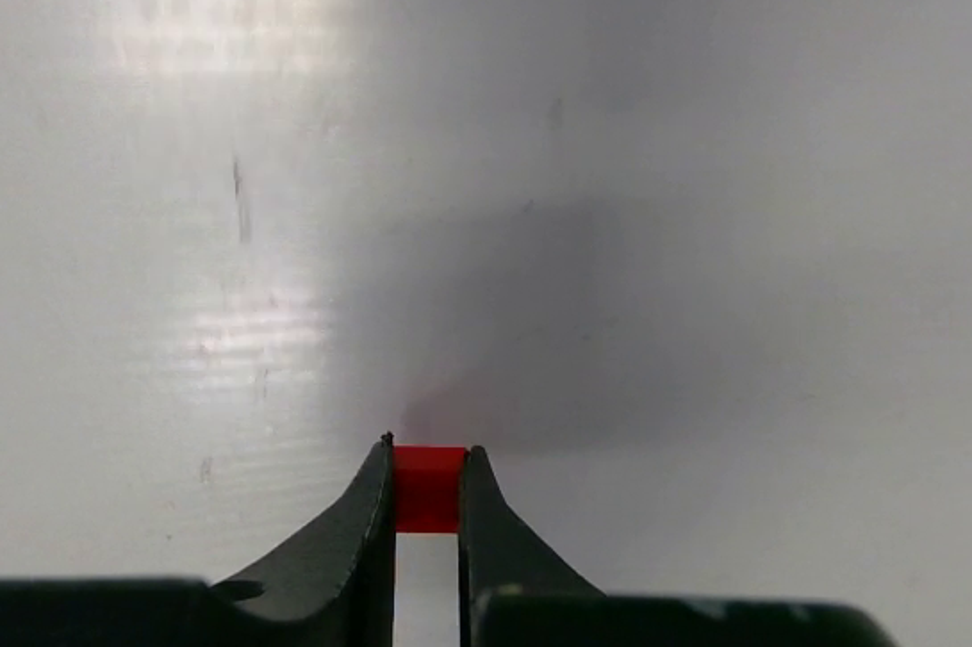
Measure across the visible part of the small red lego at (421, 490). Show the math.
Physical size ~ 1.0 cm
Opposite edges: (395, 490), (457, 490)
Size in pixels = 457 - 395 = 62 px
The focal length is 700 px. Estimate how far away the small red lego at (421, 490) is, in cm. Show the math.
Depth = focal length * physical size / size in pixels = 700 * 1.0 / 62 = 11.3 cm
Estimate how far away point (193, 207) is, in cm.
13.9
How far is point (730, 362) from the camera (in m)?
0.158
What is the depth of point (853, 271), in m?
0.150
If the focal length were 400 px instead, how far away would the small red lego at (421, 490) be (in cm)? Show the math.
Depth = focal length * physical size / size in pixels = 400 * 1.0 / 62 = 6.5 cm
